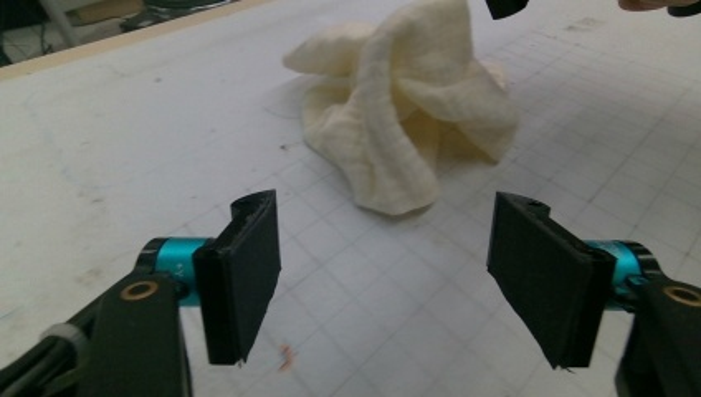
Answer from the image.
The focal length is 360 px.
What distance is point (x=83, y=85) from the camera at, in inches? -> 11.9 inches
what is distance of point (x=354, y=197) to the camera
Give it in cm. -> 20.8 centimeters
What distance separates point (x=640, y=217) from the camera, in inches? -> 7.8 inches
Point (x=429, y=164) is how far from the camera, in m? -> 0.227 meters
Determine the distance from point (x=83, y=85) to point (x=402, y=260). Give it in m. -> 0.310 meters
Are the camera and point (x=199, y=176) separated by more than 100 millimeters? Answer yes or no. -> Yes
